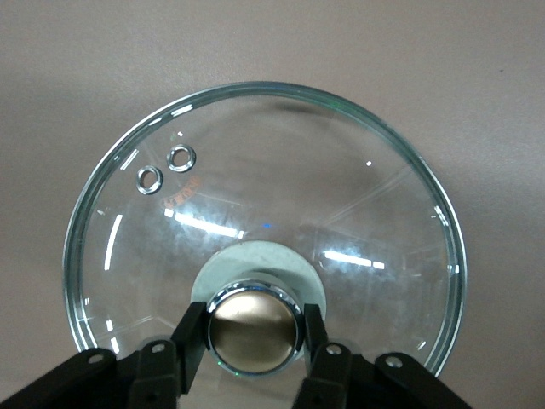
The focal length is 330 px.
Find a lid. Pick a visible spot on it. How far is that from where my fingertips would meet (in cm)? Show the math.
Where the fingertips would meet: pixel (254, 333), depth ≈ 16.4 cm
Lid: pixel (284, 172), depth ≈ 23.0 cm
Ahead = object depth − fingertip depth = 23.0 − 16.4 = 6.6 cm
Right of the fingertips ≈ 1.7 cm
Down from the fingertips ≈ -8.7 cm
Total distance = √(ahead² + right² + down²) = √(6.6² + 1.7² + (-8.7)²) = 11.1 cm
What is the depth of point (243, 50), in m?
0.229
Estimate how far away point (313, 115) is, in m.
0.224
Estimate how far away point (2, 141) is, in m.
0.255
